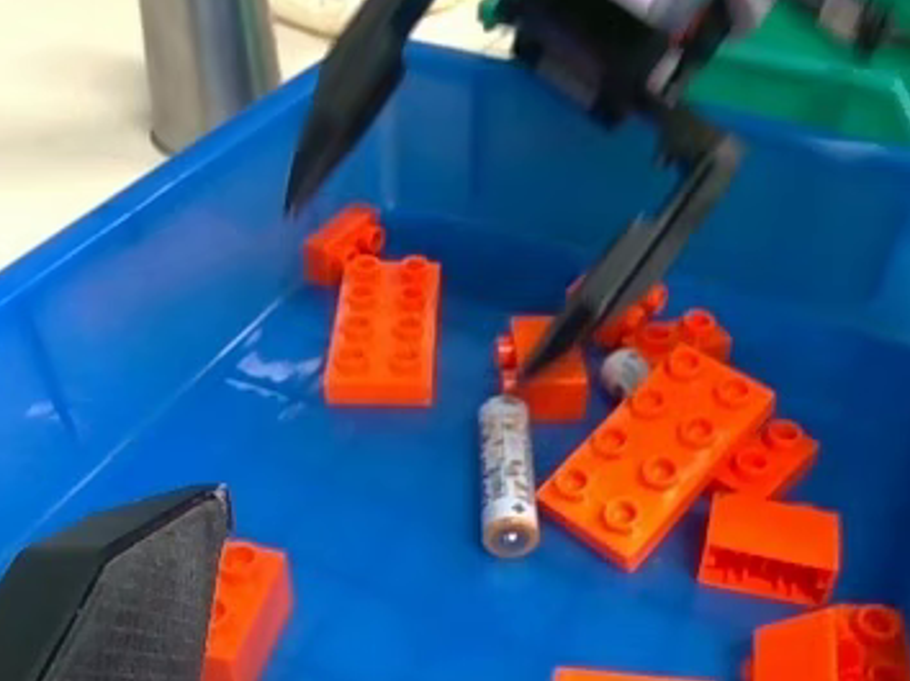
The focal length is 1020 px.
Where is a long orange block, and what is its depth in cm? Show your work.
Position in the image: (623, 489)
Edges: (612, 412), (702, 489)
Span in the image = √((702 - 612)² + (489 - 412)²) = 118 px
Physical span ≈ 3.1 cm
Depth = focal length · physical span / span in the image = 1020 · 3.1 / 118 = 26.8 cm
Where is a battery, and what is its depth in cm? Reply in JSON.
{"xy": [502, 415], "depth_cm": 26.8}
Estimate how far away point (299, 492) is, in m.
0.260
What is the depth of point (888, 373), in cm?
30.6
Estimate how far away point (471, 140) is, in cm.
34.6
